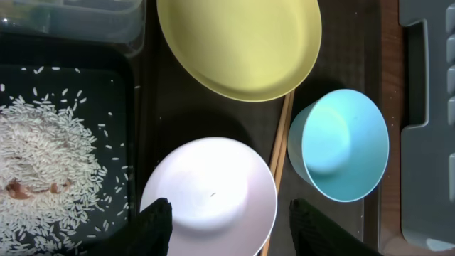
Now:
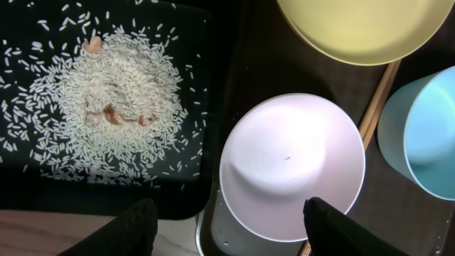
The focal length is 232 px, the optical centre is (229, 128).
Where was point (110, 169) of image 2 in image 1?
[23, 248]
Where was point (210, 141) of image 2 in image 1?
[132, 193]
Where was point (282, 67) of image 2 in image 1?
[194, 112]
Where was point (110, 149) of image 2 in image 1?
[21, 226]
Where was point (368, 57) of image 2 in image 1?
[267, 93]
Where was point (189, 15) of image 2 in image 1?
[95, 77]
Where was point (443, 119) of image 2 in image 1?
[338, 133]
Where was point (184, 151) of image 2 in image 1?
[109, 209]
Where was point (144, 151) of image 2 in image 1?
[63, 219]
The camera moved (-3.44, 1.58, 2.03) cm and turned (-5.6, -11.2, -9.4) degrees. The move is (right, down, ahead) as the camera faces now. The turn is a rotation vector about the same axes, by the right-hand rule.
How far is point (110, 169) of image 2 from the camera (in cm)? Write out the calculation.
In image 1: (23, 248)
Lens distortion: small
Without the rotation = (23, 248) rotated by (5.6, 11.2, 9.4) degrees = (86, 181)
Disparity in x = 86 - 110 = -24 px
Pixels from centre = 86 - 229 = -143 px
Depth = (focal length * move right - pixels from centre * move ahead) / disparity = (232 * (-3.44) - (-143) * 2.03) / (-24) = (-798.08 - (-290.29)) / (-24) = -507.79 / (-24) = 21.2 cm
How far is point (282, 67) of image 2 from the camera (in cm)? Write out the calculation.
In image 1: (194, 112)
Lens distortion: small
Without the rotation = (194, 112) rotated by (5.6, 11.2, 9.4) degrees = (244, 87)
Disparity in x = 244 - 282 = -38 px
Pixels from centre = 244 - 229 = 15 px
Depth = (focal length * move right - pixels from centre * move ahead) / disparity = (232 * (-3.44) - 15 * 2.03) / (-38) = (-798.08 - 30.45) / (-38) = -828.53 / (-38) = 21.8 cm
